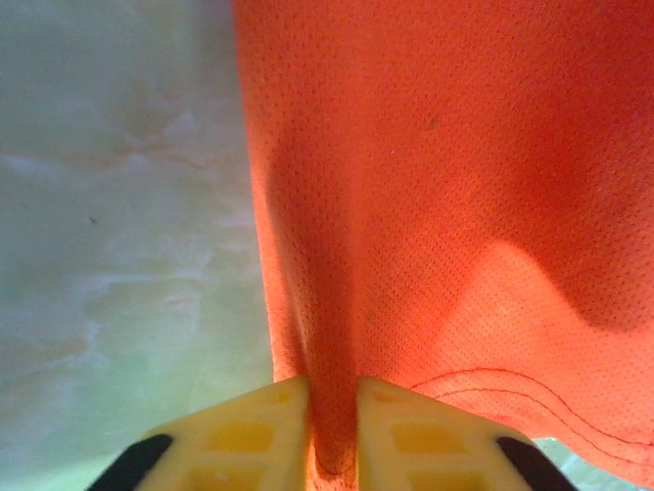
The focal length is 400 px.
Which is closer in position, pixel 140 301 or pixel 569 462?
pixel 140 301

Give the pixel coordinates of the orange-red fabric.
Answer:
(460, 153)

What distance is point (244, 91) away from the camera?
0.071 metres

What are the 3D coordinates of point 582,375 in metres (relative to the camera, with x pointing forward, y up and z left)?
(0.112, -0.037, -0.072)

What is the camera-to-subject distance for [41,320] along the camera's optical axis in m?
0.072

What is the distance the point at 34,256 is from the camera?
0.068 meters

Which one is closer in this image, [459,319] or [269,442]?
[269,442]

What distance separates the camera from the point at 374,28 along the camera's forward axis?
0.241ft

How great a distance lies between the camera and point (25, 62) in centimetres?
5.9

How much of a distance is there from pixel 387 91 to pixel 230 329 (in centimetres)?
5.9

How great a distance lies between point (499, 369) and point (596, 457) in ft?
0.177

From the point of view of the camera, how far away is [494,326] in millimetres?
107

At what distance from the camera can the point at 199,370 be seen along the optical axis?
88 millimetres

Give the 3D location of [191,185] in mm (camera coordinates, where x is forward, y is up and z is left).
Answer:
(74, 11, 25)

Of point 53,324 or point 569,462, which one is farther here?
point 569,462

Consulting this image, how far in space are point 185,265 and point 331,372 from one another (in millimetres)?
36

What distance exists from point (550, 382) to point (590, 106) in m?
0.076

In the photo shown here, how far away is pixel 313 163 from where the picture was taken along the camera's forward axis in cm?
7.5
